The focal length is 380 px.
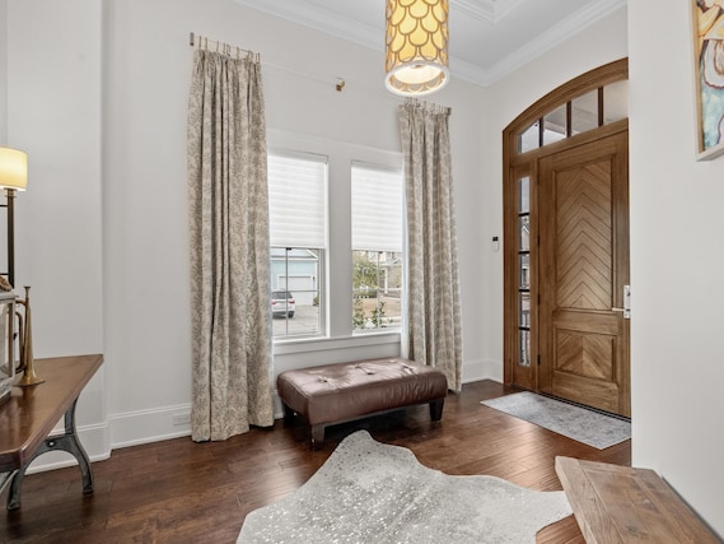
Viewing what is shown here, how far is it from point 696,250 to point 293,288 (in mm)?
2914

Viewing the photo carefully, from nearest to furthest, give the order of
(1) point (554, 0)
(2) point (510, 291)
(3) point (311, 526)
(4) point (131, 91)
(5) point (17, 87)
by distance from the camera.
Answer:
(3) point (311, 526), (5) point (17, 87), (4) point (131, 91), (1) point (554, 0), (2) point (510, 291)

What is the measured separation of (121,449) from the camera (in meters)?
2.71

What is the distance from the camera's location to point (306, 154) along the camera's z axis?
3442mm

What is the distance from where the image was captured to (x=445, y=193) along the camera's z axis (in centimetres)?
399

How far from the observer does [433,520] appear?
189cm

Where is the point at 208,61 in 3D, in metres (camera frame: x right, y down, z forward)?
(-1.18, -1.62, 2.95)

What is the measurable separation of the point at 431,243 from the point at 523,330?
4.62ft

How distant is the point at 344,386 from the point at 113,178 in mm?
2240

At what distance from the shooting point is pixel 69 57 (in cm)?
250

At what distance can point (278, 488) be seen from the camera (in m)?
2.21

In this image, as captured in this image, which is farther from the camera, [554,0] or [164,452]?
[554,0]

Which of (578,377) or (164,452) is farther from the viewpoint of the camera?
(578,377)

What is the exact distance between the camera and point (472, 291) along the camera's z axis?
4425 mm

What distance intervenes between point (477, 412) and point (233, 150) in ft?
9.96

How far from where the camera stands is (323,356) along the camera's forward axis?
11.6 feet

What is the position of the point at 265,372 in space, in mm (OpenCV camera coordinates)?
(-771, 802, 3062)

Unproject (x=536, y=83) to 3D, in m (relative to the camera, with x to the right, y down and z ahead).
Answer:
(1.79, -1.93, 3.97)

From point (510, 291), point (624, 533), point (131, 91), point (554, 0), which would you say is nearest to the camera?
point (624, 533)

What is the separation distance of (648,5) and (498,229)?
10.5 feet

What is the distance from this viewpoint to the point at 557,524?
1890 millimetres

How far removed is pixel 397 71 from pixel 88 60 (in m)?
2.10
